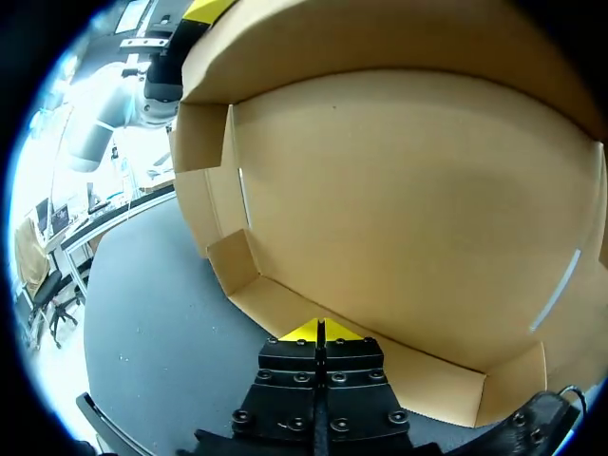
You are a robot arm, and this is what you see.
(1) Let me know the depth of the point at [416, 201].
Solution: About 2.7 in from the camera.
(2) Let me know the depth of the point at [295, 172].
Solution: About 3.9 in from the camera.
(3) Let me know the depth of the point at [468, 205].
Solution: About 2.2 in from the camera.
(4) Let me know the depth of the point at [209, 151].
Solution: About 4.2 in from the camera.
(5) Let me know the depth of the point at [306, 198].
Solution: About 4.0 in from the camera.
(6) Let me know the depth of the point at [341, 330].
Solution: About 3.7 in from the camera.
